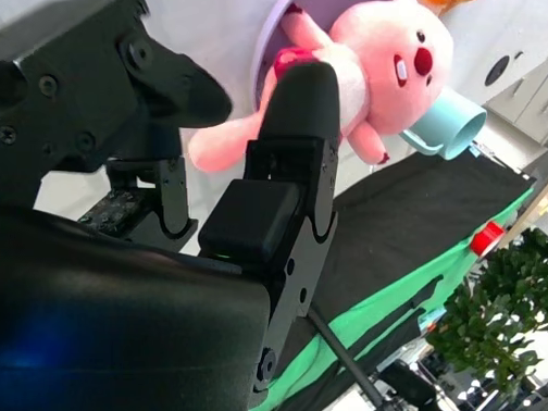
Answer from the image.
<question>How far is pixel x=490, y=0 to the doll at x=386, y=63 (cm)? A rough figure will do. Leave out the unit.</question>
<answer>30</answer>
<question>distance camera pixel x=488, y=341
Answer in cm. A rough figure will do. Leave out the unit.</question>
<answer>372</answer>
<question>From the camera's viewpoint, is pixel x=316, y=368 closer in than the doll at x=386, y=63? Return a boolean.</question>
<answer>false</answer>
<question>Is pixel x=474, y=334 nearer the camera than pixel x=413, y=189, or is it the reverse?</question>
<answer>pixel x=413, y=189</answer>
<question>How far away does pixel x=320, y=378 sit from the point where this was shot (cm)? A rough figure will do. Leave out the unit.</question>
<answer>102</answer>
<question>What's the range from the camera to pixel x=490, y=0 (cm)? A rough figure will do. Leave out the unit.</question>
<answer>51</answer>
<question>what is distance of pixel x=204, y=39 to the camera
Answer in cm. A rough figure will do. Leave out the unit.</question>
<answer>32</answer>
